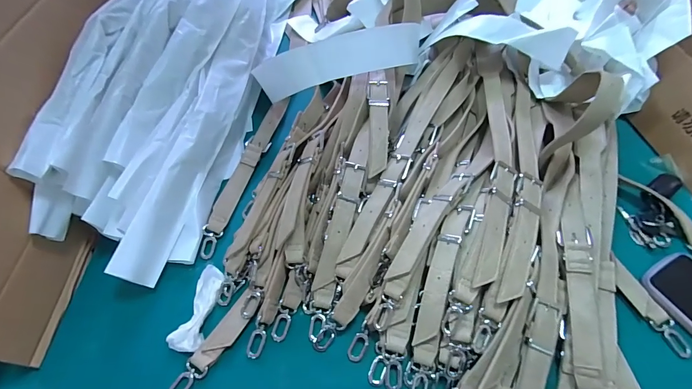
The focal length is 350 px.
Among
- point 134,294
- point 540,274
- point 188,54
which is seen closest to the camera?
point 540,274

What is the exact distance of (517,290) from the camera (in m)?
0.356

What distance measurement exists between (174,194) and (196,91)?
158mm

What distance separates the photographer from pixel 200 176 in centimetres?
48.0

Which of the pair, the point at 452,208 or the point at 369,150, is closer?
the point at 452,208

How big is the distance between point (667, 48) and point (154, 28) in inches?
29.67

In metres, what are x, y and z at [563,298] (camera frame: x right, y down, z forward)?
(0.236, 0.112, 0.377)

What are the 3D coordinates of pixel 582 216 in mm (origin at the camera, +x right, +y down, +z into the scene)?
(287, 27, 422)

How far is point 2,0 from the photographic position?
1.271 ft

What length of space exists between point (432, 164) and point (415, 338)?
0.704 ft

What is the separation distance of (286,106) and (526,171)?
1.261 ft

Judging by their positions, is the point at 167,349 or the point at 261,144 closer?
the point at 167,349

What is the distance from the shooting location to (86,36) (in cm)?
43.3

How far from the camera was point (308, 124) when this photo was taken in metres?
0.509

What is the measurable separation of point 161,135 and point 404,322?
386mm

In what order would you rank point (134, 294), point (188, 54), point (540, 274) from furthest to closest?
1. point (188, 54)
2. point (134, 294)
3. point (540, 274)

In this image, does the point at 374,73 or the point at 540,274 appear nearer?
the point at 540,274

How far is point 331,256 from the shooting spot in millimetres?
412

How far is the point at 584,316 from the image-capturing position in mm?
360

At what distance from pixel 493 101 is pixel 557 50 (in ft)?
0.492

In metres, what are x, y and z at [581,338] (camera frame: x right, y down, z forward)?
(0.239, 0.146, 0.354)

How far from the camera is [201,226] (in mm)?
462

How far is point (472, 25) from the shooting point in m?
0.571
